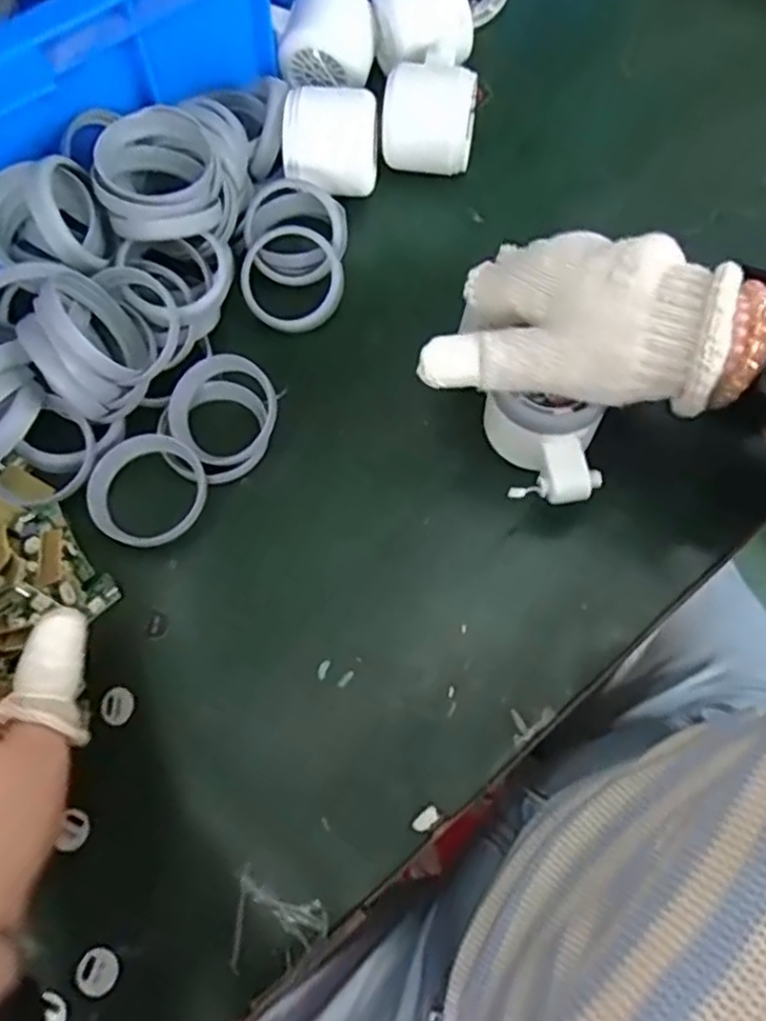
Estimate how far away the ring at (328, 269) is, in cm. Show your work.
Edge pixels: (292, 224), (292, 334)
Physical span: about 6.3 cm
Apparent span = 334 - 224 = 110 px
Focal length: about 730 px
Depth = focal length * physical span / apparent span = 730 * 6.3 / 110 = 41.8 cm
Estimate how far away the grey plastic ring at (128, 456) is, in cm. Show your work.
Edge pixels: (86, 489), (208, 489)
Physical span: about 6.3 cm
Apparent span = 208 - 86 = 122 px
Depth = focal length * physical span / apparent span = 730 * 6.3 / 122 = 37.7 cm
